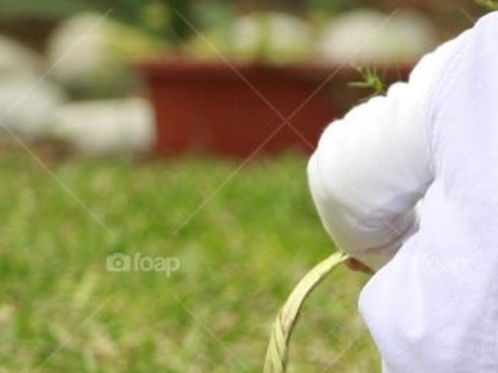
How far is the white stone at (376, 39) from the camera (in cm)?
1170.3
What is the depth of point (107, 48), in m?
11.977
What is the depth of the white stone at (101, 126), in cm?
1111.7
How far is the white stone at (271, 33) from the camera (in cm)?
1078.9
